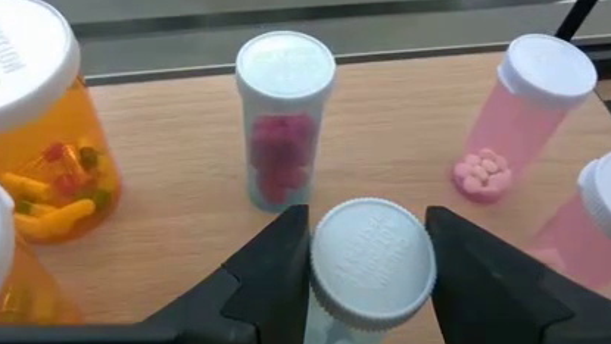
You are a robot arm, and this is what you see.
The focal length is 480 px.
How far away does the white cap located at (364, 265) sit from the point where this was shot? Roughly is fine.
9 cm
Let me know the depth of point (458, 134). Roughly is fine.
20 cm
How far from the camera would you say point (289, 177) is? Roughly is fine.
15 cm
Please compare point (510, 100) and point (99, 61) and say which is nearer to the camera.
Point (510, 100)
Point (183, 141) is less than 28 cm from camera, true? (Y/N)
Y
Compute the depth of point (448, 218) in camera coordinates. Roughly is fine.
10 cm
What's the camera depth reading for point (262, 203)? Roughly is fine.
17 cm
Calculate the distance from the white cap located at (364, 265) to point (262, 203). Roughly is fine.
8 cm
